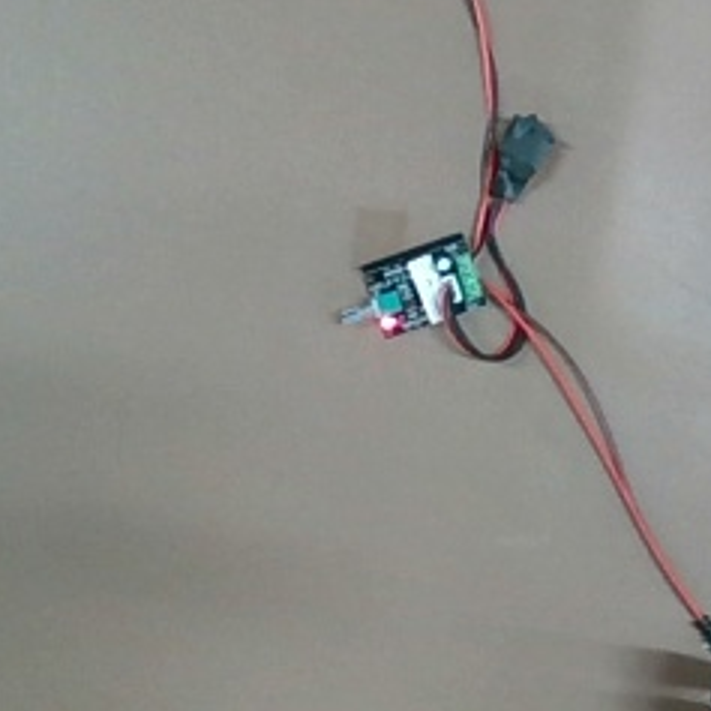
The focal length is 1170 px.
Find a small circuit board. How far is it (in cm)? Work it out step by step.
Pixel: (421, 286)
Edges: (347, 312), (475, 268)
Apparent size = sqrt((475 - 347)^2 + (312 - 268)^2) = 135 px
Physical size: about 6.2 cm
Depth = focal length * physical size / apparent size = 1170 * 6.2 / 135 = 53.7 cm
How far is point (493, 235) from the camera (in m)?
0.53
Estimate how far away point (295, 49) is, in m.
0.52
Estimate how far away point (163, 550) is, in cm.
53.4
